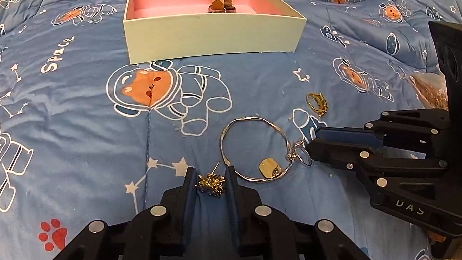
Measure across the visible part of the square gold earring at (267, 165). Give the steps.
Actual size ≈ 1.4 cm
Edges: (262, 160), (276, 176)
Apparent size = sqrt((276 - 262)^2 + (176 - 160)^2) = 21 px
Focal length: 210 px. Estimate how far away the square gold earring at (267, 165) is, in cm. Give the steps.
Depth = focal length * actual size / apparent size = 210 * 1.4 / 21 = 14.0 cm
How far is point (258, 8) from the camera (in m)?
0.291
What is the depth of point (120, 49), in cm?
19.9
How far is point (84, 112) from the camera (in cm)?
13.9
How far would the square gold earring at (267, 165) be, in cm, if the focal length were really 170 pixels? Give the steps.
Depth = focal length * actual size / apparent size = 170 * 1.4 / 21 = 11.3 cm
